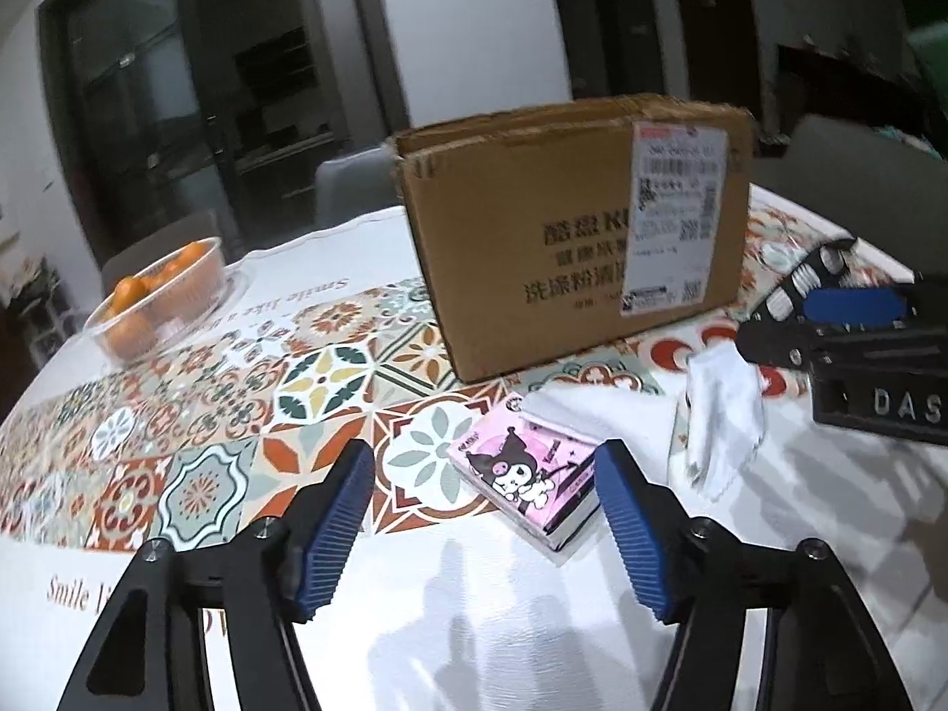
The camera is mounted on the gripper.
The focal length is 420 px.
> Which way, left or right, should the patterned cloth @ (186, 446) be pushed, as seen from the camera, to bring it to the middle of the picture?
right
> With only a small cloth at hand, which would be easier to cover completely, the pink cartoon tissue pack @ (532, 470) or the tall cardboard box @ (536, 213)?
the pink cartoon tissue pack
